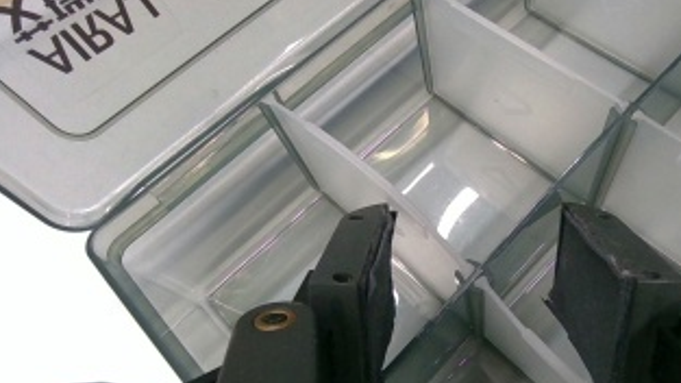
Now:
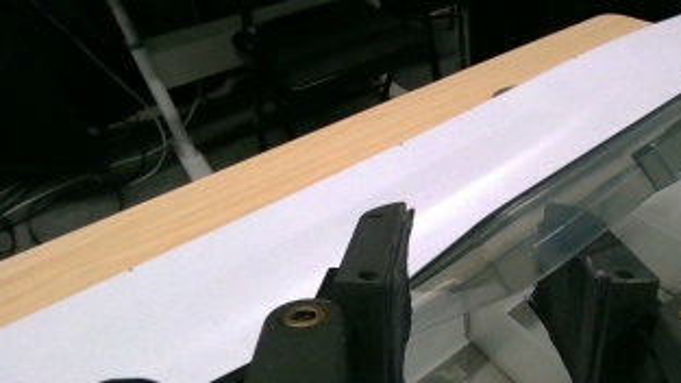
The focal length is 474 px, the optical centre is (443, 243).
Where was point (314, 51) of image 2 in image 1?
out of view
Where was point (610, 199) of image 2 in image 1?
moved
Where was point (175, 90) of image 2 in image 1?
out of view
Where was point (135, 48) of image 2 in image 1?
out of view
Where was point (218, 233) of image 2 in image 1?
out of view
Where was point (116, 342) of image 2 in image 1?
out of view
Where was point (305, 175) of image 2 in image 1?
out of view
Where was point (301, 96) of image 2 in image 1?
out of view
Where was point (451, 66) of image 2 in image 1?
out of view
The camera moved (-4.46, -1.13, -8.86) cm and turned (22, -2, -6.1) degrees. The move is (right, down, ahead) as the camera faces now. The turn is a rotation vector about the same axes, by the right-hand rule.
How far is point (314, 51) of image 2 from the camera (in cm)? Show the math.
Match in image 1: out of view, so can't triangulate
Depth ≈ 104.3 cm
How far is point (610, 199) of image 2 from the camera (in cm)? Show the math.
Match in image 1: it moved, so can't triangulate
Depth ≈ 8.9 cm
